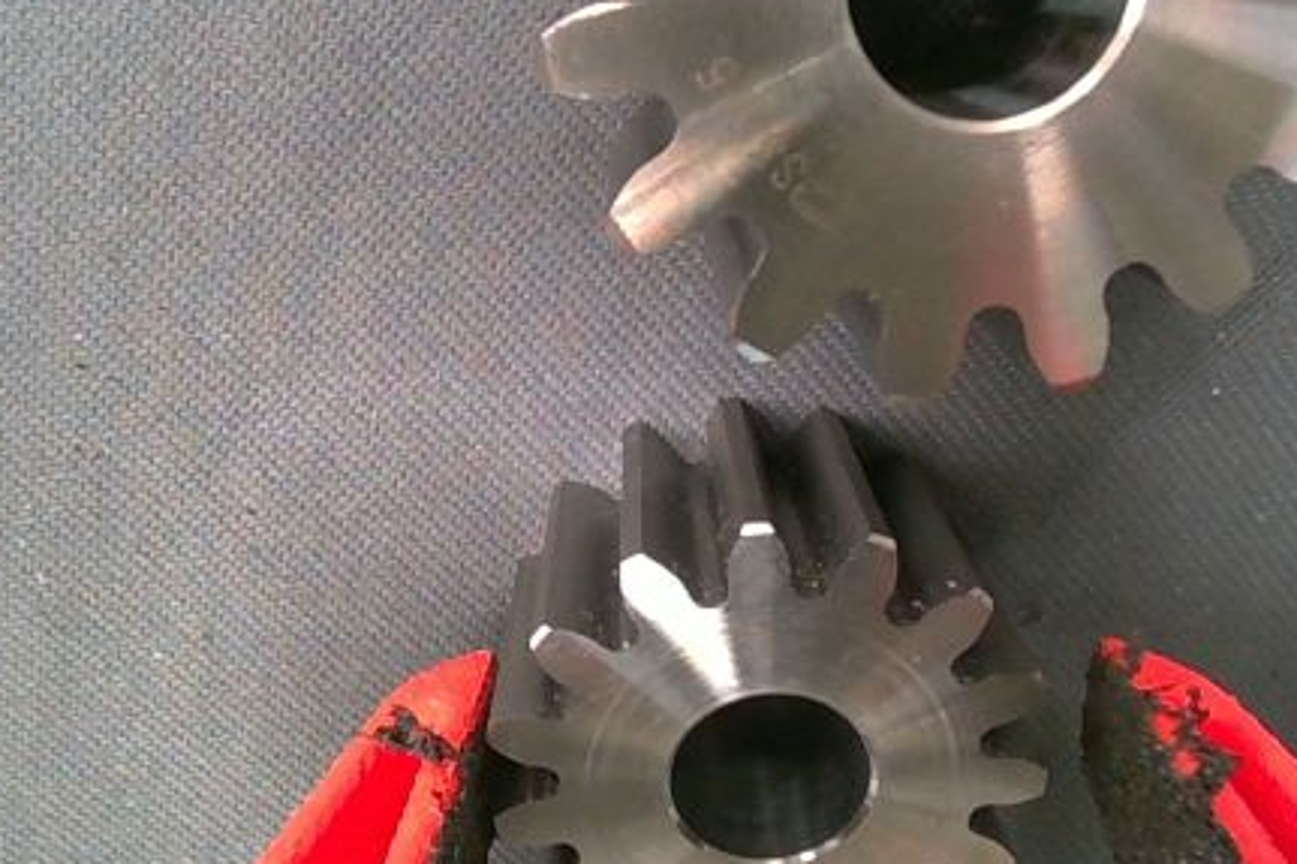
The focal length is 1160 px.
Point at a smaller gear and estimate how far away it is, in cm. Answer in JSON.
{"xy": [750, 597], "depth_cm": 7.8}
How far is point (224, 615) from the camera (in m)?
0.10
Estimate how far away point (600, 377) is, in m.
0.10
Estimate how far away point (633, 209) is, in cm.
6.4
